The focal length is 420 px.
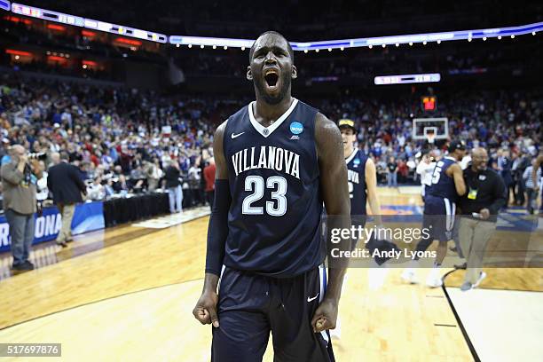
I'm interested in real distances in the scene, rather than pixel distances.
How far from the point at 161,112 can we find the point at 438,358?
918 inches

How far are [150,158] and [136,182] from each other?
275 cm

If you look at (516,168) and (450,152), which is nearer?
(450,152)

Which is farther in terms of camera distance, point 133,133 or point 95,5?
point 95,5

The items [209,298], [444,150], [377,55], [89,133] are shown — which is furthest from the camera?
[377,55]

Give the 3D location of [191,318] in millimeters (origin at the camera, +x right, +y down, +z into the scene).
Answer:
(-845, 1443, 4449)

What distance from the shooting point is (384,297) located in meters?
5.07

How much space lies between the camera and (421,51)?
28312mm

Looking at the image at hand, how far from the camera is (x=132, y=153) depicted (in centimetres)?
1532

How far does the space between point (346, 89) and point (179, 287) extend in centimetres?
2664

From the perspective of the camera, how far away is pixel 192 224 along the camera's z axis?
10.5 meters

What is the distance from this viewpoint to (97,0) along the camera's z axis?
2417cm

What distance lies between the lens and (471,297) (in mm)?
4922

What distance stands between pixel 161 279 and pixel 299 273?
466cm

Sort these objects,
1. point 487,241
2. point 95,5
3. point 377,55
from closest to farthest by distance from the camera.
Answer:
point 487,241
point 95,5
point 377,55

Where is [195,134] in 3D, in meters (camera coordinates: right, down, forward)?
(-4.36, -2.67, 24.27)

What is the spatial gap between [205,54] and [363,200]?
26762 mm

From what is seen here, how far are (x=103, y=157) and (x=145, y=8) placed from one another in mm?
16774

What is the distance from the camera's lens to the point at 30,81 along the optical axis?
19438 mm

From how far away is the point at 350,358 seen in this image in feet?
11.4

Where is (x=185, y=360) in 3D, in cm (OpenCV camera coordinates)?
(-71, 148, 349)

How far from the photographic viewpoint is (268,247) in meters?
1.71

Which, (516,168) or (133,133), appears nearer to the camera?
(516,168)
